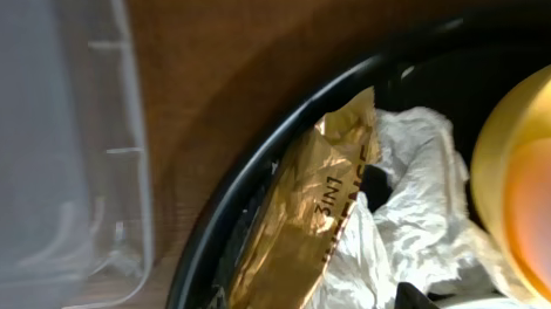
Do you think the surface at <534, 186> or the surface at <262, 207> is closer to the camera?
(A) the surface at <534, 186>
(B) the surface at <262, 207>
A
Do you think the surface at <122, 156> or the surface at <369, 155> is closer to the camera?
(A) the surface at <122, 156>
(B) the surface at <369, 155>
B
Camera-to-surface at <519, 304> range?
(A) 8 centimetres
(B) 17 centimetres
B
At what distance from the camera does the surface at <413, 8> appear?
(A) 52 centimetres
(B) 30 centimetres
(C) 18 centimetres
C
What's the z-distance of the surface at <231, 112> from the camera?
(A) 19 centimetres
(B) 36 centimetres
A
